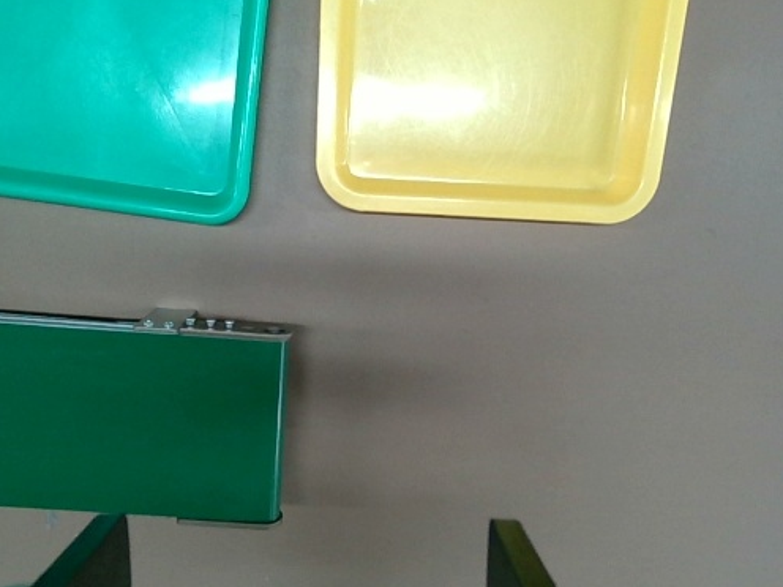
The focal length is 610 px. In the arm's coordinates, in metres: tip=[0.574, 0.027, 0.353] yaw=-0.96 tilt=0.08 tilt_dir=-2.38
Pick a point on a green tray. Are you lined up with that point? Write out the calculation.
Green tray: pixel (86, 63)
Going straight down, the gripper lands at: (332, 299)
Gap right in the picture ≈ -0.187 m
Gap up in the picture ≈ 0.188 m
Picture right, in the arm's axes = (cos(yaw), sin(yaw)) = (cos(-0.96), sin(-0.96)) = (0.574, -0.819)
Picture up, in the arm's axes = (-sin(yaw), cos(yaw)) = (0.819, 0.574)
Move = gap right × picture right + gap up × picture up = -0.187 × (0.574, -0.819) + 0.188 × (0.819, 0.574) = (0.047, 0.261) m
Target = tip + move = (0.574, 0.027) + (0.047, 0.261) = (0.621, 0.288) m
Distance to move = √(0.047² + 0.261²) = 0.265 m
Lined up (within 0.02 m)? 0.265 ≥ 0.02, so no
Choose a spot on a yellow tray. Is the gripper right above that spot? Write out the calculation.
Yellow tray: pixel (499, 63)
Going straight down, the gripper lands at: (332, 299)
Gap right in the picture ≈ 0.132 m
Gap up in the picture ≈ 0.186 m
Picture right, in the arm's axes = (cos(yaw), sin(yaw)) = (cos(-0.96), sin(-0.96)) = (0.574, -0.819)
Picture up, in the arm's axes = (-sin(yaw), cos(yaw)) = (0.819, 0.574)
Move = gap right × picture right + gap up × picture up = 0.132 × (0.574, -0.819) + 0.186 × (0.819, 0.574) = (0.228, -0.001) m
Target = tip + move = (0.574, 0.027) + (0.228, -0.001) = (0.802, 0.026) m
Distance to move = √(0.228² + (-0.001)²) = 0.228 m
Lined up (within 0.02 m)? 0.228 ≥ 0.02, so no
